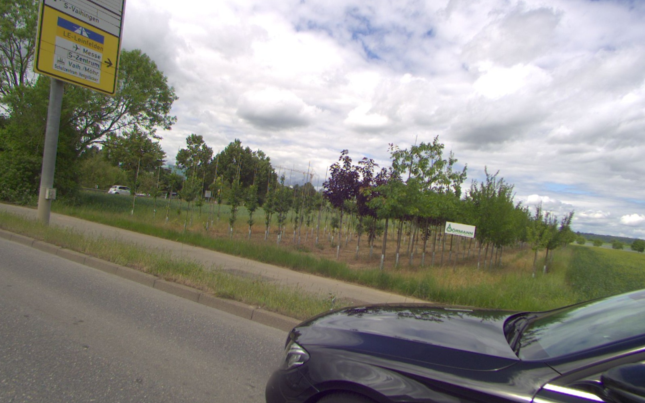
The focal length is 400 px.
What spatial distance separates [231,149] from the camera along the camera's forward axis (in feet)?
214

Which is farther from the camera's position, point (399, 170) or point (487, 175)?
point (487, 175)

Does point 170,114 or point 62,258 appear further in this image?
point 170,114

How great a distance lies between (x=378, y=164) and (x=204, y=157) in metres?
42.1

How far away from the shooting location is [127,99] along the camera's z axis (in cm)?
2512

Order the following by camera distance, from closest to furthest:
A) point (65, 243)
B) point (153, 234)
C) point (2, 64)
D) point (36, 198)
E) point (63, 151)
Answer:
point (65, 243) < point (153, 234) < point (2, 64) < point (36, 198) < point (63, 151)

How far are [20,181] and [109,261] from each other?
69.7 feet

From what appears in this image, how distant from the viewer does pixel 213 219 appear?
26.0 meters

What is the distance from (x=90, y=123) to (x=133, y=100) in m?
6.87

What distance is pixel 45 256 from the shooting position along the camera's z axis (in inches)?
293

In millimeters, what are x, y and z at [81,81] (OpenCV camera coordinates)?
(-6940, -3322, 11307)

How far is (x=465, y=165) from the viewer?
25.4 meters

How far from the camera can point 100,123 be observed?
92.3 feet

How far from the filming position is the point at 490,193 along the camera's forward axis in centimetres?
1973

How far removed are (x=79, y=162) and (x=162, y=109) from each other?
7125 millimetres

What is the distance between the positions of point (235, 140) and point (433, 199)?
176 ft

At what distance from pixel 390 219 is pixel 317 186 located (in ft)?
52.1

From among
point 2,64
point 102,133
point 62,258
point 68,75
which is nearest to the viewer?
point 62,258

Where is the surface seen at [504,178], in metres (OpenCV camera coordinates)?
(9.70, -1.16, 21.44)

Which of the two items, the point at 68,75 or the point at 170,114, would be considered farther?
the point at 170,114

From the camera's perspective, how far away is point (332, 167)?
60.1 ft

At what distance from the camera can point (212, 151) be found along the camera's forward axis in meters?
60.6

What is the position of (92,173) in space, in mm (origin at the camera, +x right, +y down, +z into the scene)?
(-44393, -5272, 75600)
